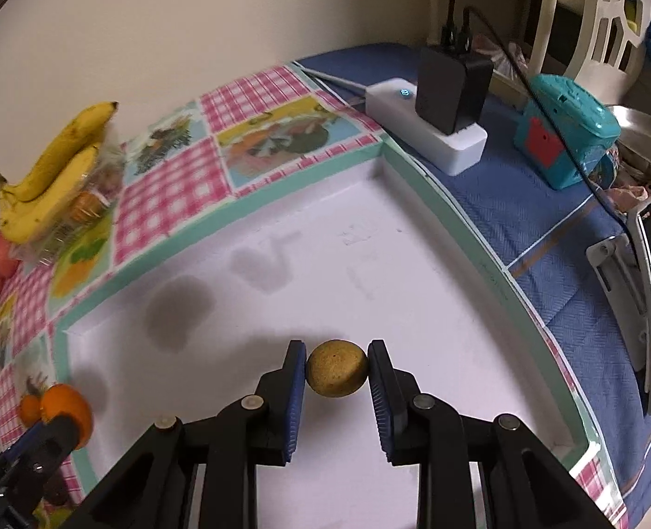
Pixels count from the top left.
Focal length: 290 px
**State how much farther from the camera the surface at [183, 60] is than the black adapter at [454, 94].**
0.12 meters

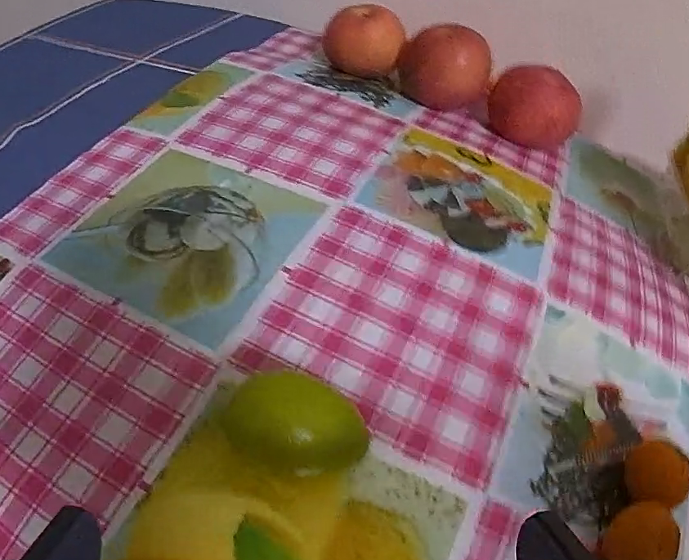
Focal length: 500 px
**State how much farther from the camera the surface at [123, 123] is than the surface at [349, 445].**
0.15 meters

